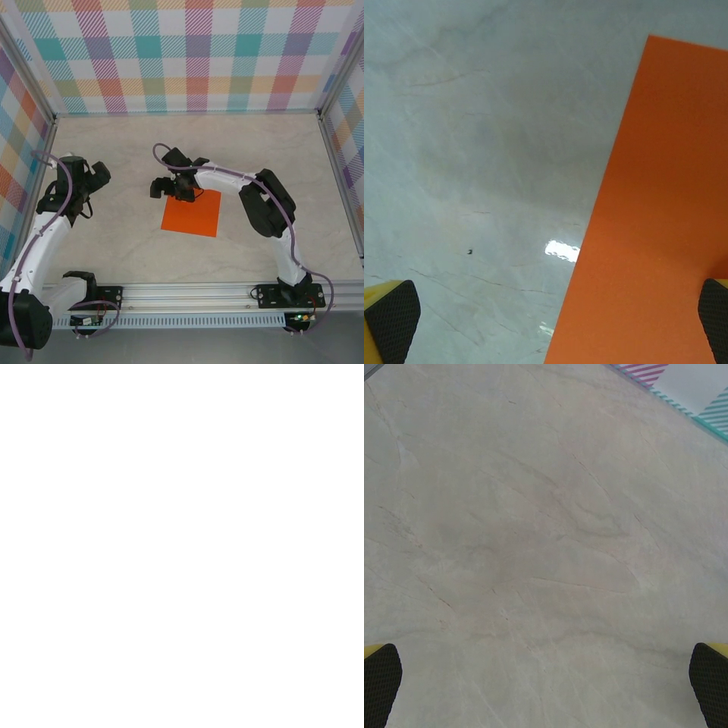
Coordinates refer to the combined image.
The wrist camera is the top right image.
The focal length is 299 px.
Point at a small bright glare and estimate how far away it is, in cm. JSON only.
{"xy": [562, 249], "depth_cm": 11.6}
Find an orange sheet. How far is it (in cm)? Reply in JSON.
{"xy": [694, 182], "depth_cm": 8.8}
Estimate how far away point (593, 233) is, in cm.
10.8
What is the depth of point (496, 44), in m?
0.105
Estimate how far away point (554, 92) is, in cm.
10.0
